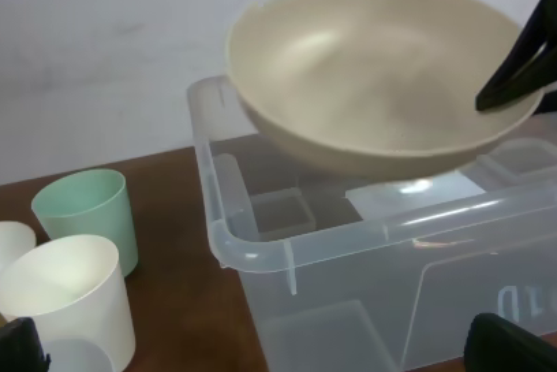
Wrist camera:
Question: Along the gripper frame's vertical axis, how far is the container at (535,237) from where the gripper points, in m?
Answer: down by 0.053 meters

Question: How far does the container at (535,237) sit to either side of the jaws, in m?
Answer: right by 0.143 meters

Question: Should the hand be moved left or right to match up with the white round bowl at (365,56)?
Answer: right

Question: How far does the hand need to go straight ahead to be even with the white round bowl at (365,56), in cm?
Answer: around 28.2 centimeters

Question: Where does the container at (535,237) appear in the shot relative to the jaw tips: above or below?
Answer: above

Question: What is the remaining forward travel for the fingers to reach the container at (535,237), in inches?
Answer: around 4.8 inches

